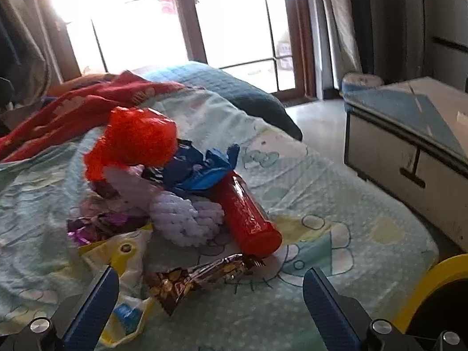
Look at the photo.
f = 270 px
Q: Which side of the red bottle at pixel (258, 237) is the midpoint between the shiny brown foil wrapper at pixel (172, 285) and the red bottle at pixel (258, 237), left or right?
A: left
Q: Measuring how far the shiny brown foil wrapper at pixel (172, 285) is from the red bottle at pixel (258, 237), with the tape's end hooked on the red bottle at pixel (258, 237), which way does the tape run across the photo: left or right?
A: left
